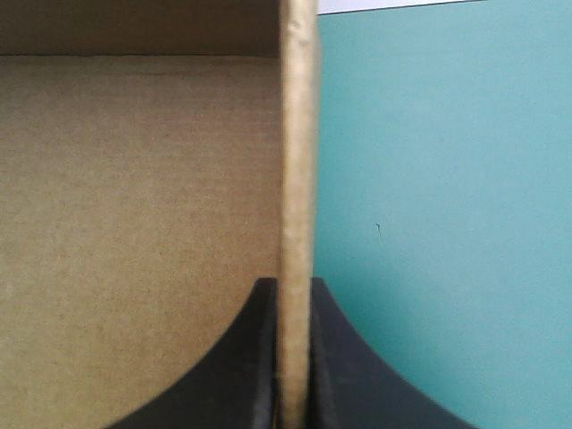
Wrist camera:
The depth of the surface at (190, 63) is 17.6cm.
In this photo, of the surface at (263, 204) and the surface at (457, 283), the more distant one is the surface at (457, 283).
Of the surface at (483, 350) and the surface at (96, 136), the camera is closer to the surface at (96, 136).
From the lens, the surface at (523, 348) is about 29.2cm away.
